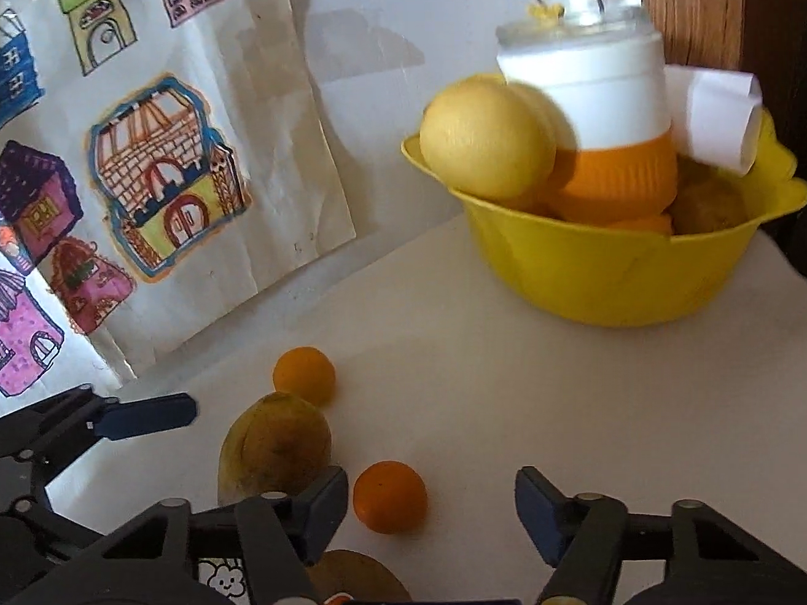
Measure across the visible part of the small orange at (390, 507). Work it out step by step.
Actual size ≈ 3.2 cm
Edge pixels: (390, 461), (390, 534)
Apparent size = 534 − 461 = 73 px
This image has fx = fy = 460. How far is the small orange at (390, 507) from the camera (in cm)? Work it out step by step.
Depth = focal length × actual size ÷ apparent size = 460 × 3.2 ÷ 73 = 20.2 cm
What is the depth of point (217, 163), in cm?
21.7
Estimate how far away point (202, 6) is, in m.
0.155
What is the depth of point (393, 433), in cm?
23.4
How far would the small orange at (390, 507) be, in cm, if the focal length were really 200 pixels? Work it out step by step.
Depth = focal length × actual size ÷ apparent size = 200 × 3.2 ÷ 73 = 8.8 cm
